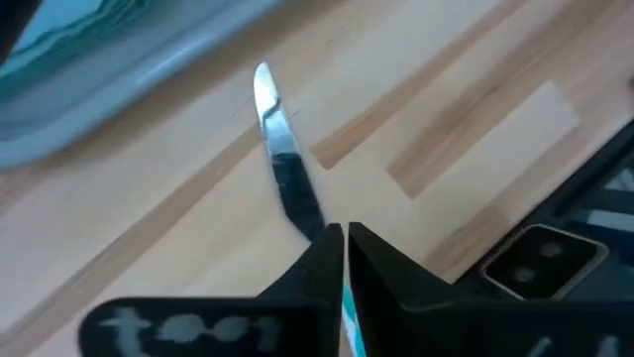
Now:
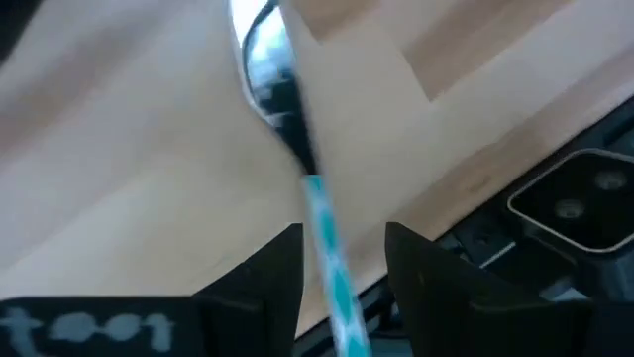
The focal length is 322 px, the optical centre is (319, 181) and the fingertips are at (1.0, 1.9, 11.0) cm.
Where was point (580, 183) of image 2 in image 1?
[530, 254]
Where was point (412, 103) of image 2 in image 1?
[398, 203]
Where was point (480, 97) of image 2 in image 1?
[449, 192]
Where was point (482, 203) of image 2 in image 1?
[464, 272]
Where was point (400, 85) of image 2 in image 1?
[387, 191]
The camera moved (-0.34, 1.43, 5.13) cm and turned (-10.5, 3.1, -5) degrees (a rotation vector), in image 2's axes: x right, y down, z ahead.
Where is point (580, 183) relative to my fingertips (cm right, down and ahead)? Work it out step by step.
Same point in image 1: (530, 254)
Lens distortion: small
Without the rotation = (530, 254) rotated by (10.5, -3.1, 5) degrees = (496, 209)
Shift in x = 496 − 580 = -84 px
Pixels from centre = 496 − 319 = 177 px
Depth = (focal length × move right − pixels from centre × move ahead) ÷ shift = (322 × (-0.34) − 177 × 5.13) ÷ (-84) = (-109.48 − 908.01) ÷ (-84) = -1017.49 ÷ (-84) = 12.1 cm
Right of the camera ≈ 10.0 cm
Down from the camera ≈ 0.1 cm
Offset = (right, down, depth) − fingertips = (10.0, 0.1, 12.1) − (1.0, 1.9, 11.0) = (9.0, -1.8, 1.1) cm
Would closing now pinch that exact spot? no
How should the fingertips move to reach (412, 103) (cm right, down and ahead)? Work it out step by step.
Same point in image 1: (398, 203)
Lens distortion: small
Without the rotation = (398, 203) rotated by (10.5, -3.1, 5) degrees = (380, 150)
Shift in y = 150 − 103 = 47 px
Pixels from centre = 150 − 181 = -31 px
Depth = (focal length × move down − pixels from centre × move ahead) ÷ shift = (322 × 1.43 − (-31) × 5.13) ÷ 47 = (460.46 − (-159.03)) ÷ 47 = 619.49 ÷ 47 = 13.2 cm
Right of the camera = (x − centre x) × depth ÷ focal length = (412 − 319) × 13.2 ÷ 322 = 3.8 cm
Down from the camera = (y − centre y) × depth ÷ focal length = (103 − 181) × 13.2 ÷ 322 = -3.2 cm
Offset = (right, down, depth) − fingertips = (3.8, -3.2, 13.2) − (1.0, 1.9, 11.0) = (2.8, -5.1, 2.2) cm
Would closing now pinch that exact spot? no
